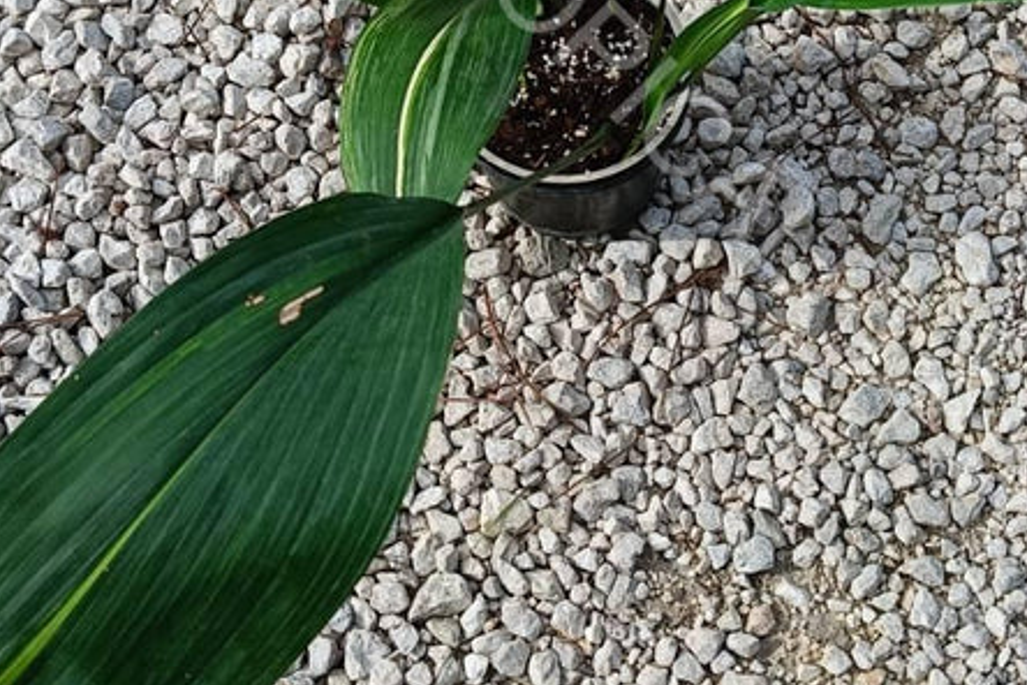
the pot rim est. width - 0.12 m.
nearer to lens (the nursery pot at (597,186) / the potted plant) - The potted plant.
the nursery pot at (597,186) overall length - 0.14 m.
